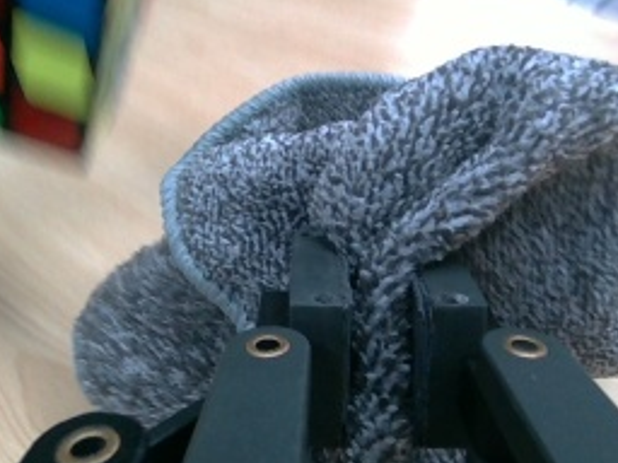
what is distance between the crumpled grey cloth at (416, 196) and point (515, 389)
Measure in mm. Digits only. 43
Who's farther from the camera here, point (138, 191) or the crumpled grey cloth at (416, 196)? point (138, 191)
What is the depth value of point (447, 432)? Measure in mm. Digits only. 79
